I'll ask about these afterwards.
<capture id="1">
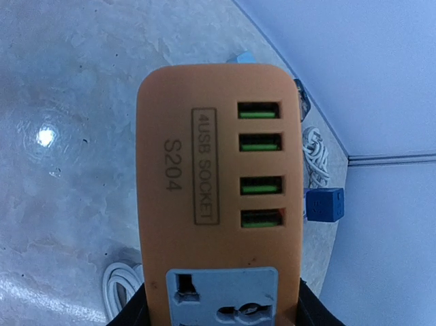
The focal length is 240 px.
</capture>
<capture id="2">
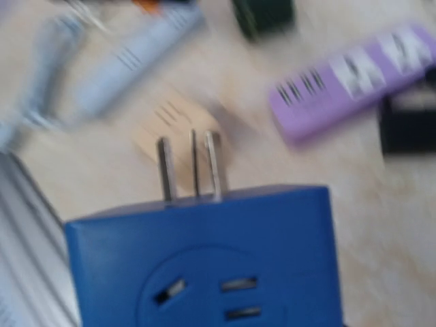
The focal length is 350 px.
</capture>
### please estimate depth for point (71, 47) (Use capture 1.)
20.7 cm

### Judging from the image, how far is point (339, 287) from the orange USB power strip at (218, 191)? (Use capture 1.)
75.3 cm

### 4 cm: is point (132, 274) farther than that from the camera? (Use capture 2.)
Yes

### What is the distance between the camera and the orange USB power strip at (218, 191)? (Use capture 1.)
6.5 cm

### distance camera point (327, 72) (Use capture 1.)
50.0 cm

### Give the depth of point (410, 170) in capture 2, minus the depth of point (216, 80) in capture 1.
19.0 cm

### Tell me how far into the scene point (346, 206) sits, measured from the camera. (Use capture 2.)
26.1 cm

